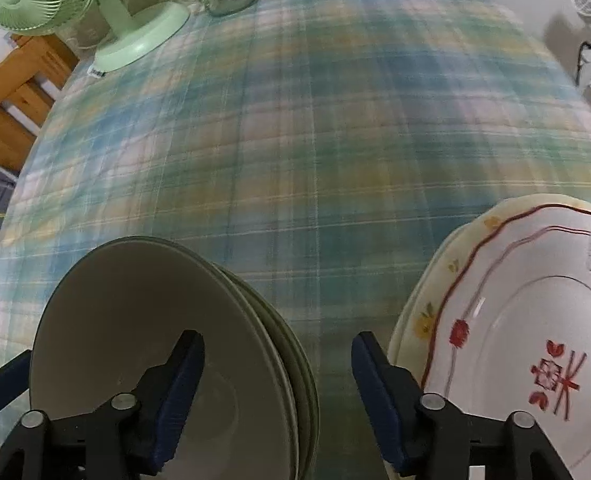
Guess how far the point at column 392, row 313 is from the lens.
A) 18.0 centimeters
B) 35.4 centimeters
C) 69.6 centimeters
A) 18.0 centimeters
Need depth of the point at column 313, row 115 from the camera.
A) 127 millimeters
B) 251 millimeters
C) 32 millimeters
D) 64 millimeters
B) 251 millimeters
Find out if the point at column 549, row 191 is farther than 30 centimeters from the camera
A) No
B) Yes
A) No
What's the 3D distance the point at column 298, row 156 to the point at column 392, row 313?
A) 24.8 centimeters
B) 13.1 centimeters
B) 13.1 centimeters
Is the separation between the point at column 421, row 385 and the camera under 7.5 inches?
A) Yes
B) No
A) Yes
